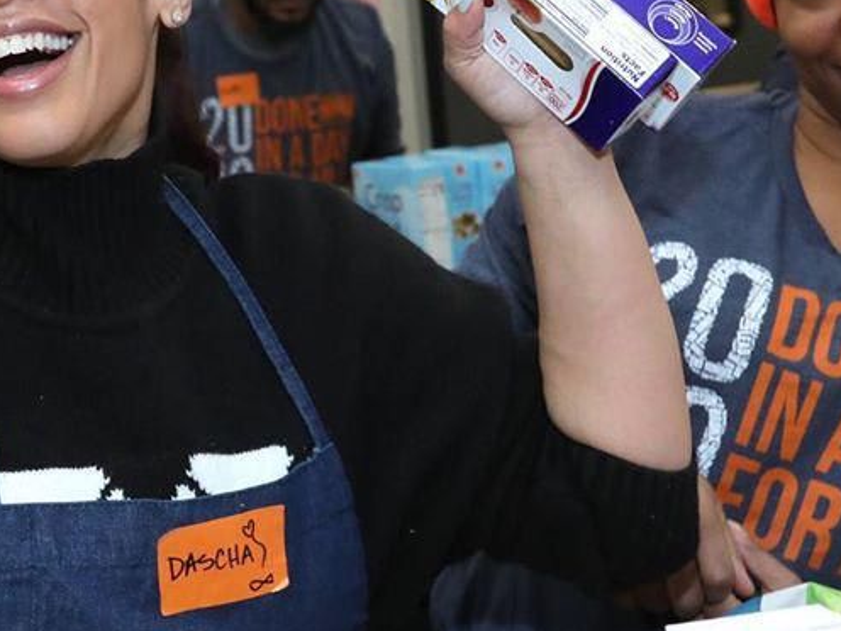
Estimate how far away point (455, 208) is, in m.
3.971
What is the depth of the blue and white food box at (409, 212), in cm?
398.8
